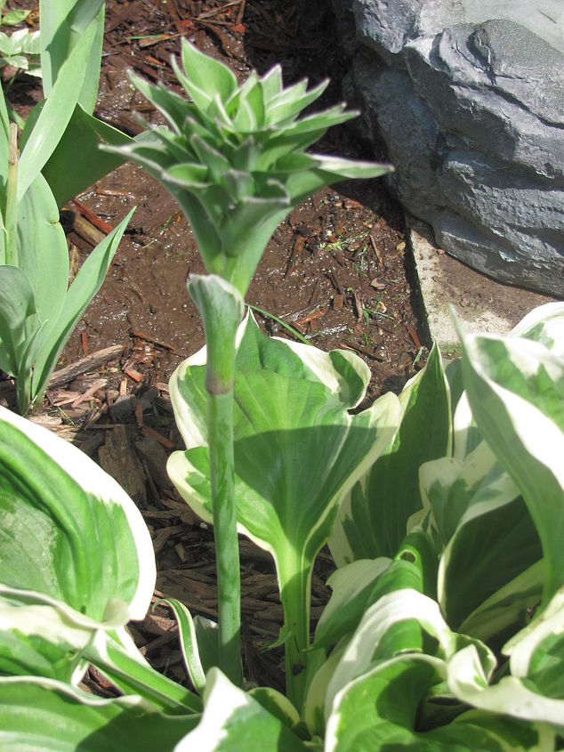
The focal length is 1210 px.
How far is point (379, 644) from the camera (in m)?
0.48
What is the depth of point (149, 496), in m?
0.77
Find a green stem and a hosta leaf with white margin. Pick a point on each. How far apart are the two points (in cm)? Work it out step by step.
Green stem: at (221, 456), depth ≈ 46.6 cm
Hosta leaf with white margin: at (283, 450), depth ≈ 58.7 cm
Offset in the image plane ≈ 2.5 cm
Depth offset = 58.7 - 46.6 = 12.1 cm
Straight-line distance = √(offset in the image plane² + depth offset²) = √(2.5² + 12.1²) = 12.4 cm
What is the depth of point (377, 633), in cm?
48.1
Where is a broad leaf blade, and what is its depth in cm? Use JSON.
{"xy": [396, 471], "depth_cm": 60.5}
